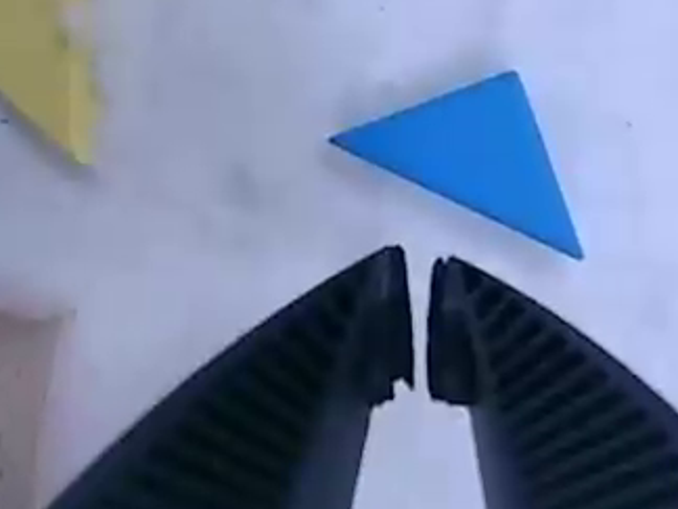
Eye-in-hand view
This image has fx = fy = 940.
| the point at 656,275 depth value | 6.4 inches |
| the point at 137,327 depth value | 7.0 inches |
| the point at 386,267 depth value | 5.2 inches |
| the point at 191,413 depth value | 4.1 inches |
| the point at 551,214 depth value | 6.2 inches |
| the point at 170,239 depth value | 6.9 inches |
